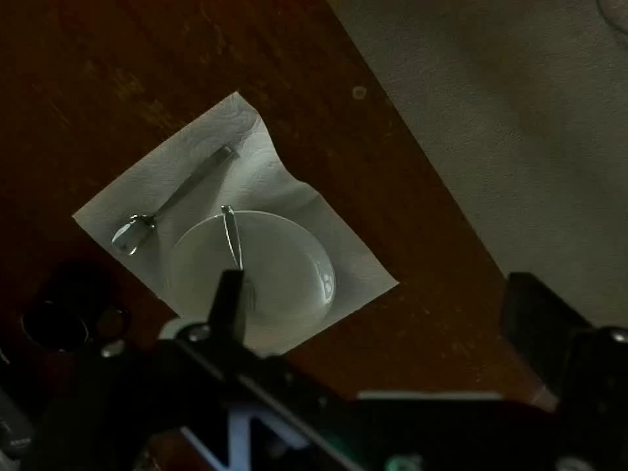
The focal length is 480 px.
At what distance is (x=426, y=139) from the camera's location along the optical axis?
54.99 inches

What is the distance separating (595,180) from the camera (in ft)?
4.75

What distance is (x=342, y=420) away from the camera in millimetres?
80

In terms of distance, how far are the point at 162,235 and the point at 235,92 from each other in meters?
0.21

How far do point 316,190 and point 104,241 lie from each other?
287 mm

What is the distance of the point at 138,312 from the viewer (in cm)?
67.7

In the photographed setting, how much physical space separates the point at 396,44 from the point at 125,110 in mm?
928

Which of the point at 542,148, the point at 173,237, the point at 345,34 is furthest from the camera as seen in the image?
the point at 542,148

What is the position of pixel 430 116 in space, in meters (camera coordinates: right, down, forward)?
(0.323, -0.333, 1.366)

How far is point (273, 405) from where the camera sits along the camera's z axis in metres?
0.08

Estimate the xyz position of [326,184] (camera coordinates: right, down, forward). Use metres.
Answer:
(0.014, -0.061, 0.580)

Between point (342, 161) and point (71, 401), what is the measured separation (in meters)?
0.50

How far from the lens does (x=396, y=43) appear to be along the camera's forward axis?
127.3 cm

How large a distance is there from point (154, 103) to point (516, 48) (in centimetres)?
108.2

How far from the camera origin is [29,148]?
0.55 metres

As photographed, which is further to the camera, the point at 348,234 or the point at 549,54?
the point at 549,54

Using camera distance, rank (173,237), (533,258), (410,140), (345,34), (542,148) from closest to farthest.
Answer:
1. (345,34)
2. (410,140)
3. (173,237)
4. (542,148)
5. (533,258)

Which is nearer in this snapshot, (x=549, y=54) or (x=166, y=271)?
(x=166, y=271)

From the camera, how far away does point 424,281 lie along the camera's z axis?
651mm

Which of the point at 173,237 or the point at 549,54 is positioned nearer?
the point at 173,237

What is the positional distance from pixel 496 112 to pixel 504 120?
0.107 feet

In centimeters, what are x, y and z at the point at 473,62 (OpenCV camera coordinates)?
(41.8, -45.6, 129.8)

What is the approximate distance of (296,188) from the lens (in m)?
0.57
